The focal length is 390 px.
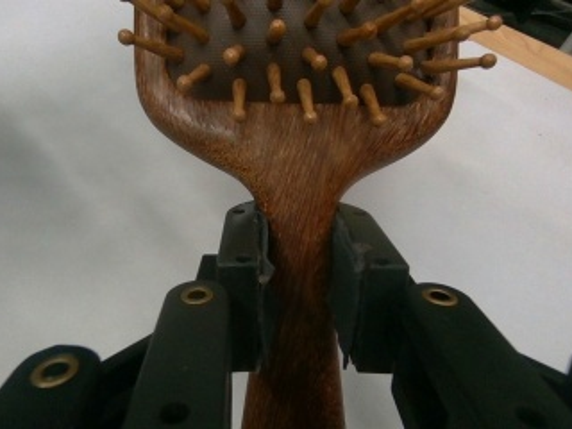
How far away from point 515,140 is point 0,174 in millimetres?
341

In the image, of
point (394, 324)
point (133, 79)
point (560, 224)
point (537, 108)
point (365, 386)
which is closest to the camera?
point (394, 324)

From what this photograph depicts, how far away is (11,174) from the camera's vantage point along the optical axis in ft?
0.720

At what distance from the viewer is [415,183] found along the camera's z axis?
9.94 inches

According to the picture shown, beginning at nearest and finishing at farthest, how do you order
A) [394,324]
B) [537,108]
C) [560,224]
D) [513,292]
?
[394,324], [513,292], [560,224], [537,108]

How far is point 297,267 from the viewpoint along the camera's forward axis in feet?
0.272

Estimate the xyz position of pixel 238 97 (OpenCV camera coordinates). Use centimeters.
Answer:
(-0.9, -2.3, 7.6)

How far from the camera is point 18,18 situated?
30.6cm

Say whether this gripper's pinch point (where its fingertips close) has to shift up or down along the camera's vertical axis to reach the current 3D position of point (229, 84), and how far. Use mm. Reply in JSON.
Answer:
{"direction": "up", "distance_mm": 33}

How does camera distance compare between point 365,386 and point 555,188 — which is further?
point 555,188

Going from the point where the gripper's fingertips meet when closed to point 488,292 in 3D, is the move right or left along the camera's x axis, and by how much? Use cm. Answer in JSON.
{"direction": "right", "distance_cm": 10.7}

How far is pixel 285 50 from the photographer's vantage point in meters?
0.079

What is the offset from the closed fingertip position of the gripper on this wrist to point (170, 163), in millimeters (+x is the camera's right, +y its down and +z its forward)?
(-73, -38, 126)

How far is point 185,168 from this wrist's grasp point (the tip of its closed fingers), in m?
0.144

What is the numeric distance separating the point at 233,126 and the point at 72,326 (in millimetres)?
151

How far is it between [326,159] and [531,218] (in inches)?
8.62

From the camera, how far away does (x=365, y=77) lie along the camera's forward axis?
0.080 m

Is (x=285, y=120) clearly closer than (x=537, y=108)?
Yes

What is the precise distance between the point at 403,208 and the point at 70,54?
0.886 feet

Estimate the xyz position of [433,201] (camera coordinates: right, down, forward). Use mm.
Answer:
(90, -8, 246)

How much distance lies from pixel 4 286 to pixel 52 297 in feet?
0.083

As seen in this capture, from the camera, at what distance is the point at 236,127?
0.078 m

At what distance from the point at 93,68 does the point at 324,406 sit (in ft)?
0.957

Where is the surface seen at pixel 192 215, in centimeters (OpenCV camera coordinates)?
(-5.4, 0.0, 21.9)

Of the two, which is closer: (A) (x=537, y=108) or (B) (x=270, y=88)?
(B) (x=270, y=88)

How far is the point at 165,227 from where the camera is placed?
21.2 cm

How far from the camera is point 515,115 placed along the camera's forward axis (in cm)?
30.4
